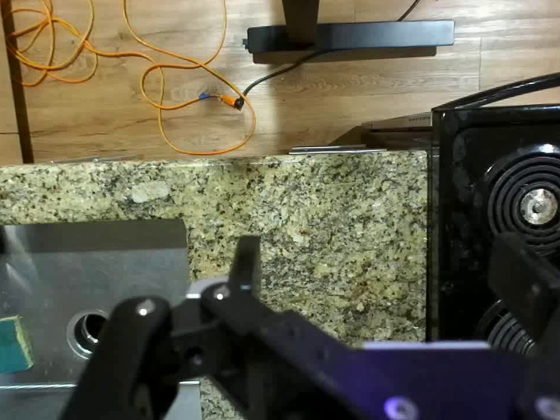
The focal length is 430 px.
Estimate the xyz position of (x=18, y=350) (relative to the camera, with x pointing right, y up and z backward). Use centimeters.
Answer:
(-54.0, -29.0, -90.9)

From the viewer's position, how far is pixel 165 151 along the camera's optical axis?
1.63 metres

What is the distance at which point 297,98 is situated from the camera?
5.075ft

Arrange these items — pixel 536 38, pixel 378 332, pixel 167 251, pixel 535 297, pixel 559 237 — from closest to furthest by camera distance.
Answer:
pixel 535 297
pixel 559 237
pixel 378 332
pixel 167 251
pixel 536 38

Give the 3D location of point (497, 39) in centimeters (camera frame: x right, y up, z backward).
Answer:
(76.0, 59.6, -146.2)

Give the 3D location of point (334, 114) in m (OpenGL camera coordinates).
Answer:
(0.199, 0.349, -1.546)

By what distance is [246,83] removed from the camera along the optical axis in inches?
61.59

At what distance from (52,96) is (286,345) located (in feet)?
5.93

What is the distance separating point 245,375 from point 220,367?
1.7 cm

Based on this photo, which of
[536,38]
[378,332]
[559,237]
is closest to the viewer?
[559,237]

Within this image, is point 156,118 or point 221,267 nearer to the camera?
point 221,267

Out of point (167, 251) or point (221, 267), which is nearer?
point (221, 267)

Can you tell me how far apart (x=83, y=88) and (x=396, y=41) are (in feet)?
3.72

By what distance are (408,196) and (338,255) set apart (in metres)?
0.15

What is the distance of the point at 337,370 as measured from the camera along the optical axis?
8.1 cm

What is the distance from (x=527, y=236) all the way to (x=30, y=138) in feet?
5.55

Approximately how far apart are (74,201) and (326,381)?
71.5cm

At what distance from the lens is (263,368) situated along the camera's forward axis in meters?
0.09

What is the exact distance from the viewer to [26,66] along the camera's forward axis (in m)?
1.61

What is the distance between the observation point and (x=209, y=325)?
0.11 m

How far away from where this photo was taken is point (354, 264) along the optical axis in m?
0.69

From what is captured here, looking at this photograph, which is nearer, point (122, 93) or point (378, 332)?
point (378, 332)

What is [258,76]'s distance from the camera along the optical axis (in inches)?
61.29
